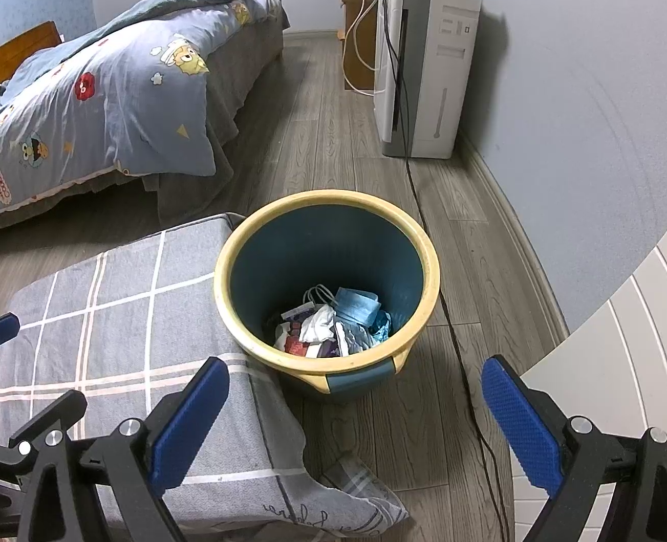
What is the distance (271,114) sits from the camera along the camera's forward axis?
1.196 metres

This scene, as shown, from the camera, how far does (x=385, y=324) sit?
502 mm

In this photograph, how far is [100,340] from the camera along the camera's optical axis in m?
0.336

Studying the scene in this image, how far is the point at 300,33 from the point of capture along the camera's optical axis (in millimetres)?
2388

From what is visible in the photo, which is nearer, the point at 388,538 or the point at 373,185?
the point at 388,538

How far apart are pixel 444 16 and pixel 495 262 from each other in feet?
2.169

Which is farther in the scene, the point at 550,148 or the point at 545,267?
the point at 545,267

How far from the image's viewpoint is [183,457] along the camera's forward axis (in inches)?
2.73

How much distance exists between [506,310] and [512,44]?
65.7 centimetres

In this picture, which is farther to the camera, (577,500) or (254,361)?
(254,361)

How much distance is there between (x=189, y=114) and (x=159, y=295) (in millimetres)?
414

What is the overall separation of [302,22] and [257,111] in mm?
1972

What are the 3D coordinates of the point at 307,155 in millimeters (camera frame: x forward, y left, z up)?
(972, 88, 372)

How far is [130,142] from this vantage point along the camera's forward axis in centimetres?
56.2

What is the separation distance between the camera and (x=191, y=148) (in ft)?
2.016

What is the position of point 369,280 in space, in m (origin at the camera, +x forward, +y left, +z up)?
(0.516, -0.059, -0.015)

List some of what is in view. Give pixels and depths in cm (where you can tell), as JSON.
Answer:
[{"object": "grey checked cushion stool", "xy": [119, 329], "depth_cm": 34.6}, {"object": "blue cartoon duvet", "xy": [104, 93]}, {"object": "white appliance", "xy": [426, 67], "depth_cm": 70.7}]

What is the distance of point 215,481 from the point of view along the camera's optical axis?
23.6cm
